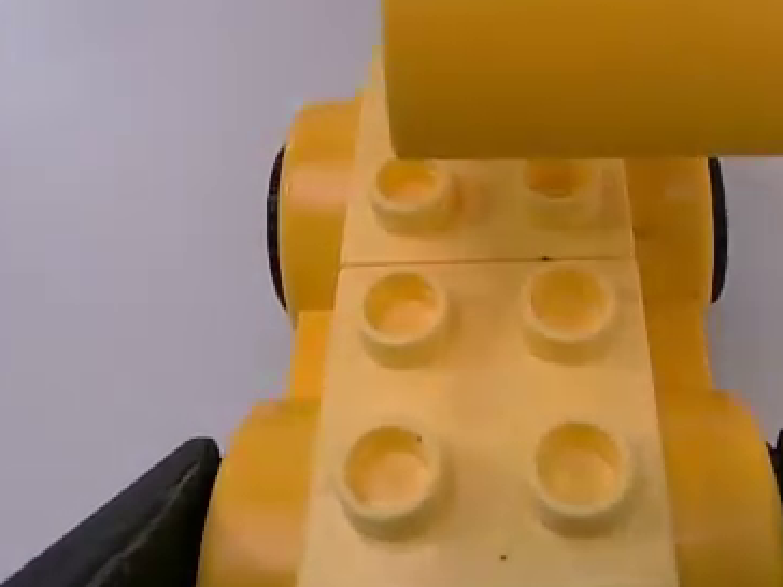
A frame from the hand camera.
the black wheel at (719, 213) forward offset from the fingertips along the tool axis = 0.031 meters
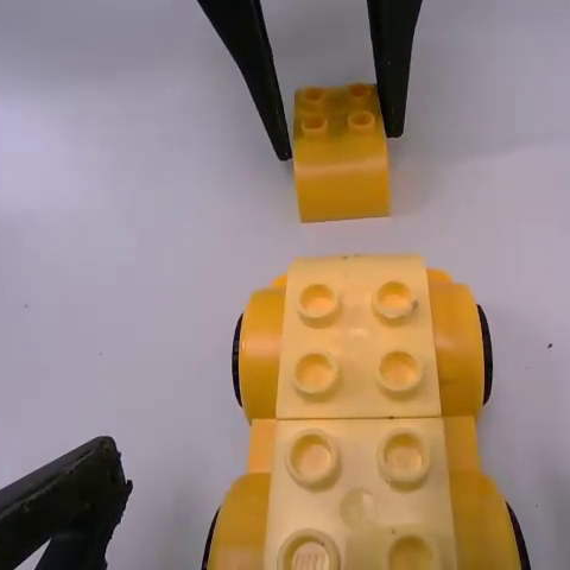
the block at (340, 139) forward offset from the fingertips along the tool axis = 0.092 meters
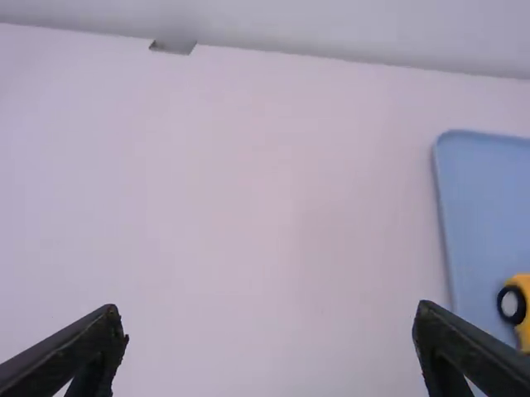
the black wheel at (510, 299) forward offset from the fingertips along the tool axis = 0.117 meters
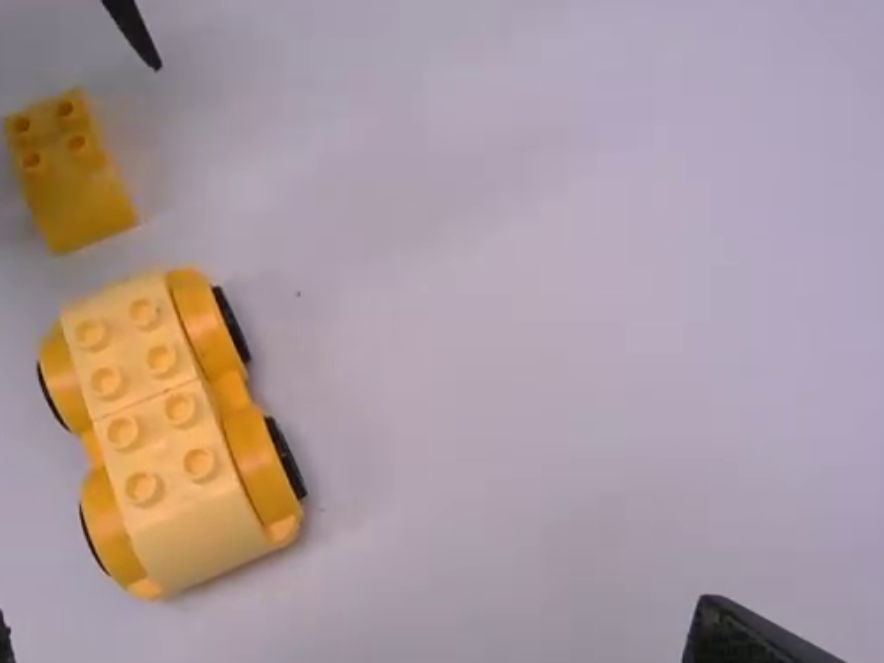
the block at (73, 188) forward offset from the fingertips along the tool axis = 0.171 meters
